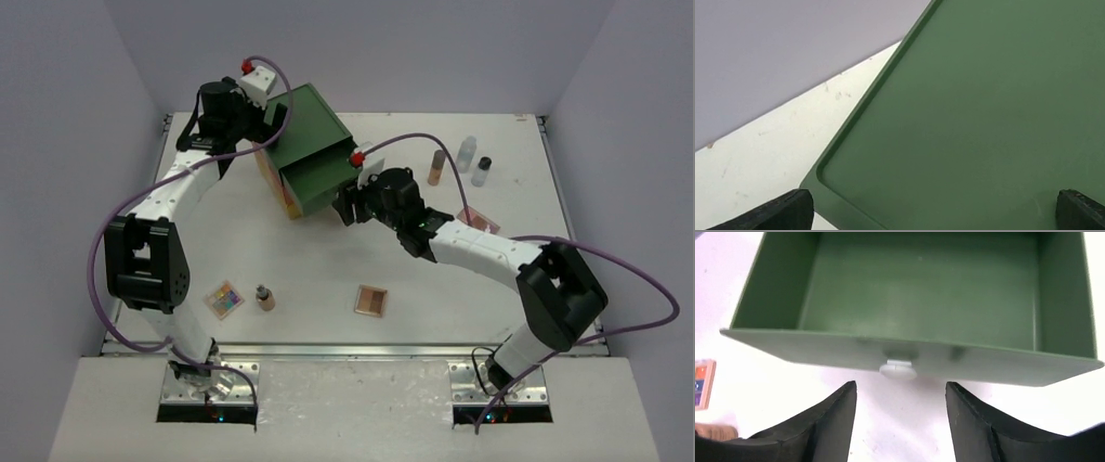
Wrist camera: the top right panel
The box lid @ (1061, 107): still ahead of the fingertips after they advance 6 centimetres in the direction they face? Reply YES or NO. NO
Does the direction the gripper faces take it within 2.2 centimetres of the box lid @ (1061, 107)? Reply YES or NO. NO
